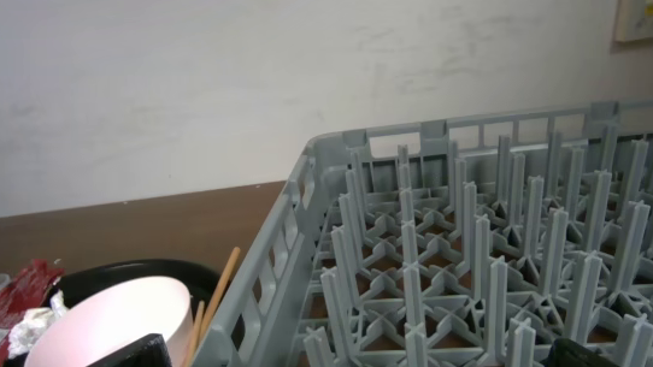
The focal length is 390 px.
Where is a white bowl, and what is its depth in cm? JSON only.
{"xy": [140, 309], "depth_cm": 35.4}
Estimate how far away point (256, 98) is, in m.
0.582
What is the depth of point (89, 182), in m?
0.658
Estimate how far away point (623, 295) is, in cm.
29.9
